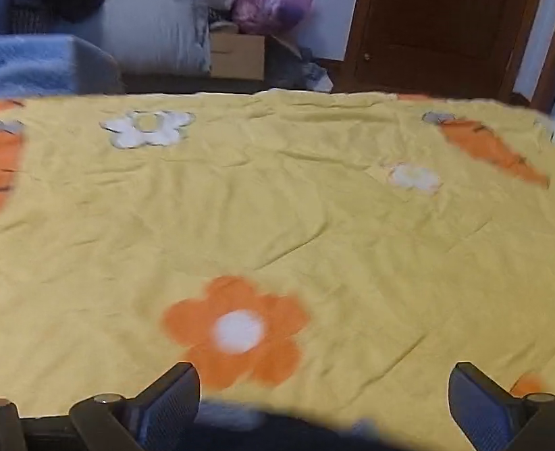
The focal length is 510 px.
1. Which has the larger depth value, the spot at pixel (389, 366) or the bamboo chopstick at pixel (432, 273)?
Can't see any bamboo chopstick.
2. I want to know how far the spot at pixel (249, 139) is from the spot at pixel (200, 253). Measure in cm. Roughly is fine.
~20 centimetres.
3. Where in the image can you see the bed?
(61, 260)
